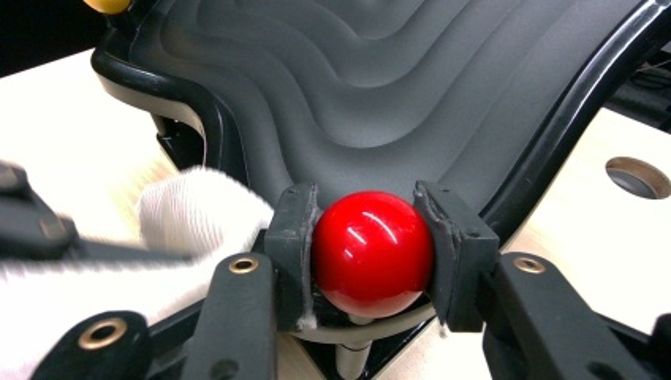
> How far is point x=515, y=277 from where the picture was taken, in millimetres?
62 millimetres
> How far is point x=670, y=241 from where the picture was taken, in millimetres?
255 millimetres
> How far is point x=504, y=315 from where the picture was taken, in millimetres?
63 millimetres
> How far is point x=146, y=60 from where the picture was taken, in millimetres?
219 millimetres
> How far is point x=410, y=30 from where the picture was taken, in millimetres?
162 millimetres
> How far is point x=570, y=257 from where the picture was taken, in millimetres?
246 millimetres
